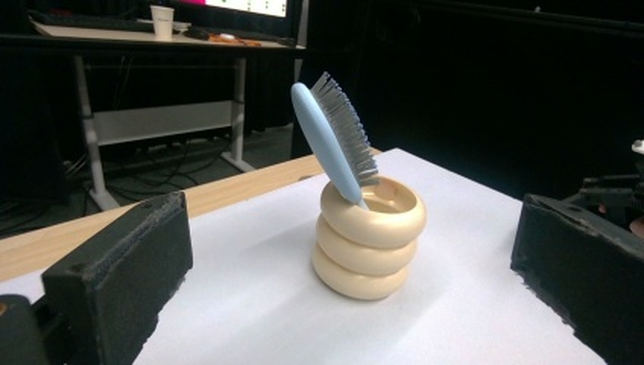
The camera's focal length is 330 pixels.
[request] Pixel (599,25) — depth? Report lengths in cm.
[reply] 100.2 cm
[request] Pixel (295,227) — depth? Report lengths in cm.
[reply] 41.4 cm
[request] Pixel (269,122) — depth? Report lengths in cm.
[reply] 251.1 cm
